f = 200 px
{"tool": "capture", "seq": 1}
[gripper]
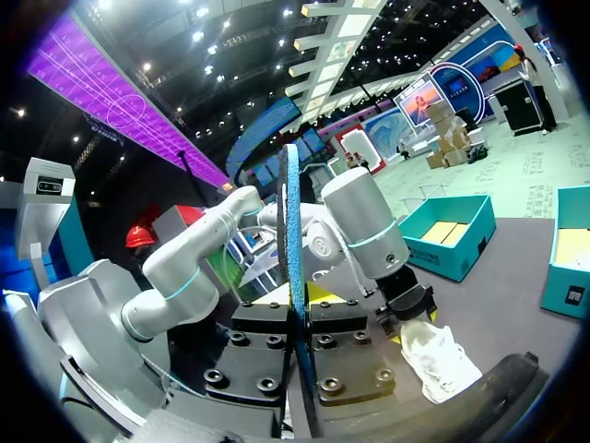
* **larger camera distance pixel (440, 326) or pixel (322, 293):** pixel (322, 293)
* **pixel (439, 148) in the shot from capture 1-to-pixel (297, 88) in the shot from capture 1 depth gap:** 3.4 meters
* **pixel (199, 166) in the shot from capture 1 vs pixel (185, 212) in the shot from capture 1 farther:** pixel (199, 166) in the shot from capture 1
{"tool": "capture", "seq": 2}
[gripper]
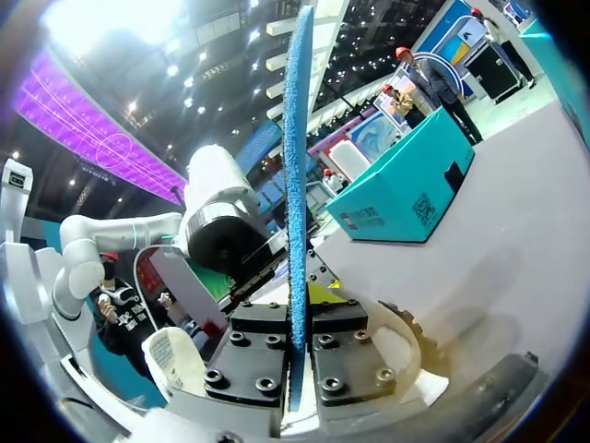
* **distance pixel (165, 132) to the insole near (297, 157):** 7.3 meters
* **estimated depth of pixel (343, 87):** 7.7 meters
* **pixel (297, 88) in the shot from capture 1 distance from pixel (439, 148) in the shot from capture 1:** 6.1 meters
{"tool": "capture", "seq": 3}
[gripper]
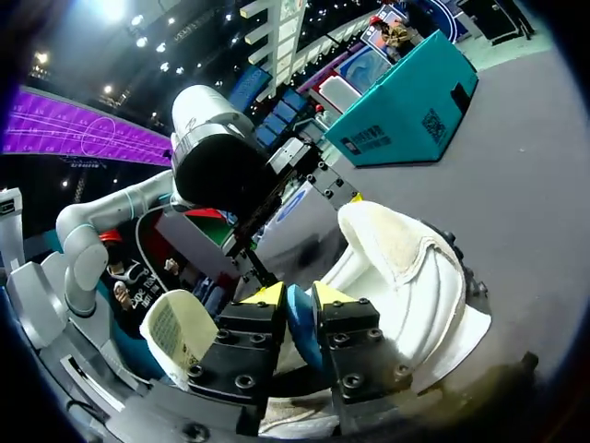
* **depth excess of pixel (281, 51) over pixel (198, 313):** 5.8 meters
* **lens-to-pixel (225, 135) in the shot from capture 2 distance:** 6.9 meters
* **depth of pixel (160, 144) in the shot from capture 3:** 5.8 meters
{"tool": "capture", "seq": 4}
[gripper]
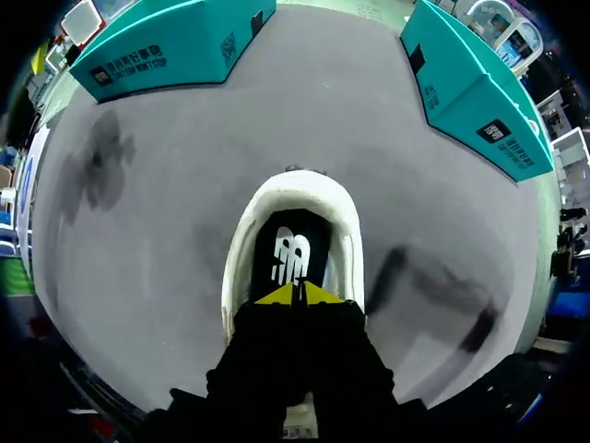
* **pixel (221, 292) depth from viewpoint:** 0.2 meters
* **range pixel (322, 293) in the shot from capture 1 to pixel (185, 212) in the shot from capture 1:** 5.5 meters
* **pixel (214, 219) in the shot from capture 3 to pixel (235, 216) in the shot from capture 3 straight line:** 5.8 meters
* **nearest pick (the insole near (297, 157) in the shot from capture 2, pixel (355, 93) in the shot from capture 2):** the insole near (297, 157) in the shot from capture 2
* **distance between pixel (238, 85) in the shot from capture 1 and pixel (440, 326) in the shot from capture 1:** 7.8 meters
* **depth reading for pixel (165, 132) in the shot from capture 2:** 5.1 meters
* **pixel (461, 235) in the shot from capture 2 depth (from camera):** 0.2 meters
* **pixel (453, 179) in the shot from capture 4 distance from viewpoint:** 0.2 meters
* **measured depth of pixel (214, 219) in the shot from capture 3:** 5.4 meters
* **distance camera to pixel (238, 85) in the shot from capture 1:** 5.8 meters
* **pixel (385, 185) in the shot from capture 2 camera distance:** 0.3 meters
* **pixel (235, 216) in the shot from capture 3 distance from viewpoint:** 0.2 meters
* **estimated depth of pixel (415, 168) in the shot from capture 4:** 0.2 meters
